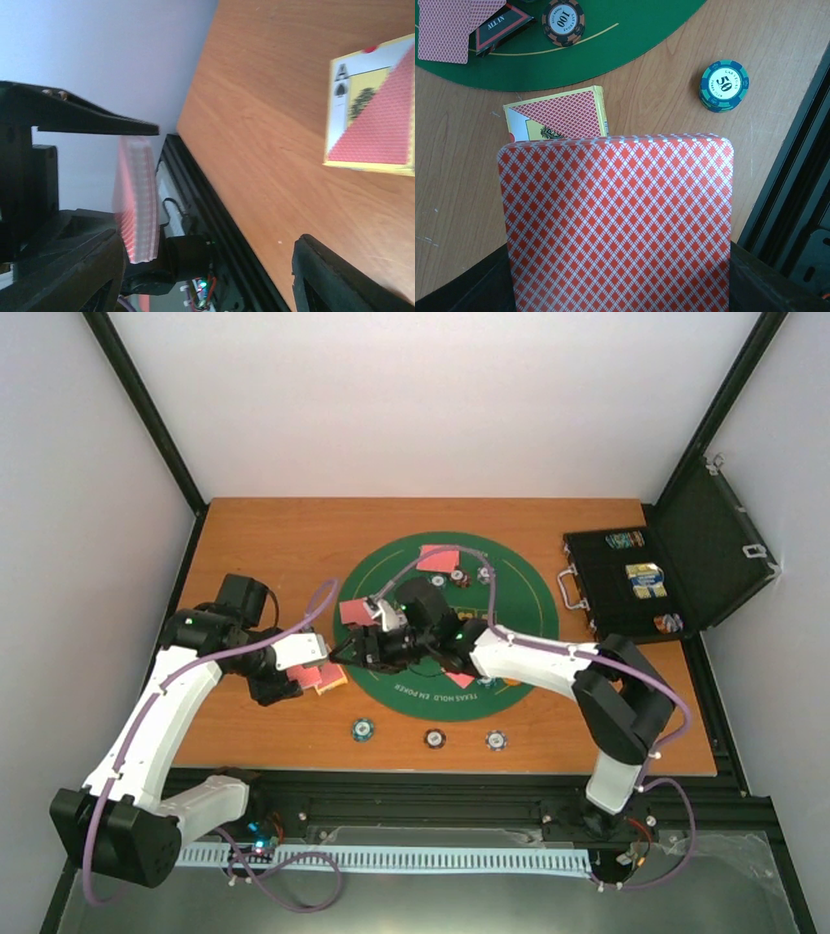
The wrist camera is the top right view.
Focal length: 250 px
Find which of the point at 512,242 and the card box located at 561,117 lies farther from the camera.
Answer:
the card box located at 561,117
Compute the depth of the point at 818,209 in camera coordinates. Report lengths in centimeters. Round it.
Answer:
24 cm
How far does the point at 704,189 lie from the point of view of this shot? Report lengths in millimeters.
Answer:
69 mm
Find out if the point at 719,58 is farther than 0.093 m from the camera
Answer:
yes
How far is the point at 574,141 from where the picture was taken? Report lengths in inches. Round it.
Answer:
3 in
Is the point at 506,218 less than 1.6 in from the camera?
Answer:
no
